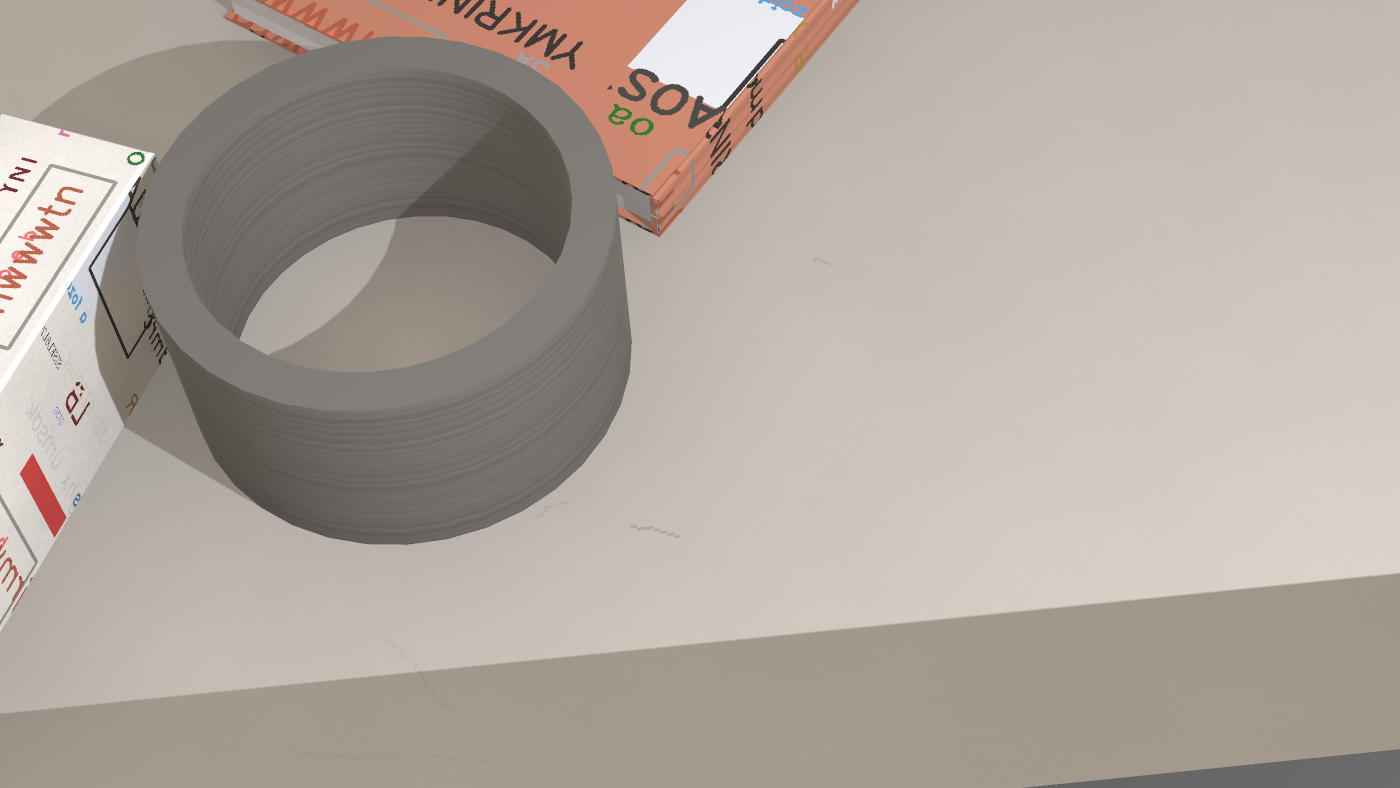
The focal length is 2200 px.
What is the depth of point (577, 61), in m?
0.494
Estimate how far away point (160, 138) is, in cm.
50.3
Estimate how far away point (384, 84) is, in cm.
45.2
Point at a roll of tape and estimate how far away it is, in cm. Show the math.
Position in the image: (345, 174)
Opposite edges: (307, 51), (495, 522)
Apparent size = √((495 - 307)² + (522 - 51)²) = 507 px
Physical size ≈ 10.5 cm
Depth = focal length · physical size / apparent size = 2200 · 10.5 / 507 = 45.6 cm
